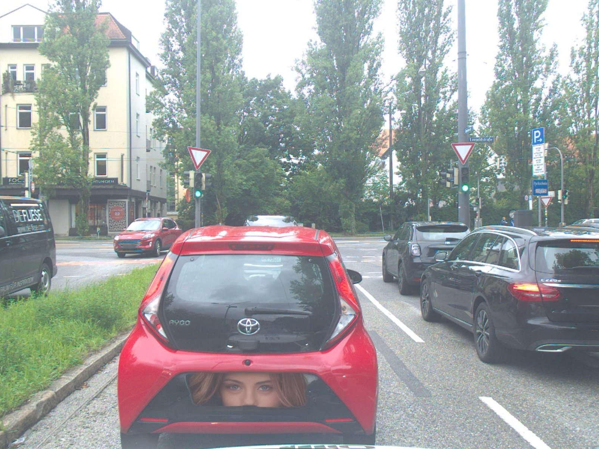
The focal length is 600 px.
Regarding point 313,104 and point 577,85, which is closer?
point 313,104

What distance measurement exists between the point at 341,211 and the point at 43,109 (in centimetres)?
3027

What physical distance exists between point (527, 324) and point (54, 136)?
50658 mm

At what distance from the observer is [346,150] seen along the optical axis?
53.0 m

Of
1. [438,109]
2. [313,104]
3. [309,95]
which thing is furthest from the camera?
[438,109]

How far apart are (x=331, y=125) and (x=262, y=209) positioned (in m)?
13.1

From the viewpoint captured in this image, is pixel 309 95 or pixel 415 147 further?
pixel 415 147

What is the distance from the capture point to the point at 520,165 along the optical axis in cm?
5948

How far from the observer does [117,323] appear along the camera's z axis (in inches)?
291

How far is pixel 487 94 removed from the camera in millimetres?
58579

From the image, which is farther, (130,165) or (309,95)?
(130,165)

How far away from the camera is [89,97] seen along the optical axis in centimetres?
4980

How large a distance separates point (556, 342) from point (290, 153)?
73.5 meters

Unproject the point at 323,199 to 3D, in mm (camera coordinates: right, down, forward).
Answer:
(2315, -2266, 58569)

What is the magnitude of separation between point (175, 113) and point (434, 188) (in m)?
26.4

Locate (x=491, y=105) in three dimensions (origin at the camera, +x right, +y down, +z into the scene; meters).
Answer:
(18.90, -11.19, 59.52)

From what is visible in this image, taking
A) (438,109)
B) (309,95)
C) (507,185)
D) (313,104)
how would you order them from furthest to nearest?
1. (507,185)
2. (438,109)
3. (309,95)
4. (313,104)

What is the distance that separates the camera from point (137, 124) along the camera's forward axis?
208 feet

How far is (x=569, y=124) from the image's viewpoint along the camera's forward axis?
183 ft

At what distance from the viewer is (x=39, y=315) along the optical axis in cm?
724

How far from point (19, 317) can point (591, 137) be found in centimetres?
6265

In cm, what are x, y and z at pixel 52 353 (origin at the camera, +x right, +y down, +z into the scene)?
(-240, 119, 587)

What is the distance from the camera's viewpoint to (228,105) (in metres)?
50.8
